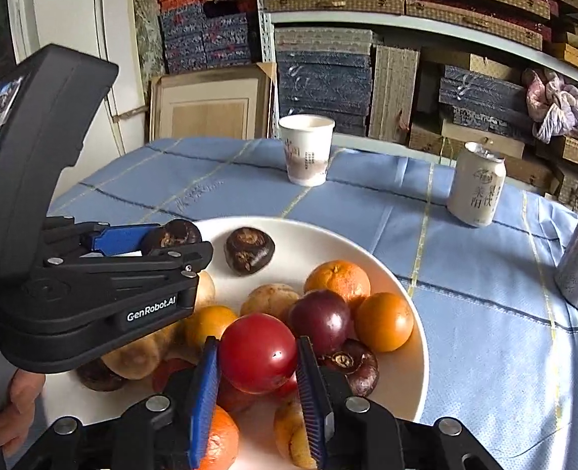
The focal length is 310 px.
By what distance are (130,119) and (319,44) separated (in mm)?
953

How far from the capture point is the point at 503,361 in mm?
188

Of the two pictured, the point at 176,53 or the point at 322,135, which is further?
the point at 176,53

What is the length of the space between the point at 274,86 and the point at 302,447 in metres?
1.27

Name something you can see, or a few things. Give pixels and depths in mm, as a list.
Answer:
- red tomato [257, 352]: 103 mm

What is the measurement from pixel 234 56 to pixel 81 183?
1.09 metres

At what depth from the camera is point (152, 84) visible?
1.32 metres

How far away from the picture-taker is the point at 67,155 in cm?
7.4

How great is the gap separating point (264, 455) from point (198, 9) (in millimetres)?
1636

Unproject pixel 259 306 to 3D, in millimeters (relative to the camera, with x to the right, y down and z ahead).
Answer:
(-19, 45, 191)

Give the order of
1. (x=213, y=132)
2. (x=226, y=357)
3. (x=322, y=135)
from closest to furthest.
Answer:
(x=226, y=357), (x=322, y=135), (x=213, y=132)

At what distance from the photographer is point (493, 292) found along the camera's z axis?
24.8 cm

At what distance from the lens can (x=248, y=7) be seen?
3.824 feet

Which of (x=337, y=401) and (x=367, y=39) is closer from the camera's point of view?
(x=337, y=401)

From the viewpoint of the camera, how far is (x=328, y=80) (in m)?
1.14

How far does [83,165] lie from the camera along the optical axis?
1.15 metres

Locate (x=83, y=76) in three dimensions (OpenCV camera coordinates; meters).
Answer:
(-0.060, -0.050, 0.070)

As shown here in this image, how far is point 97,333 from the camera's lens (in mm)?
82
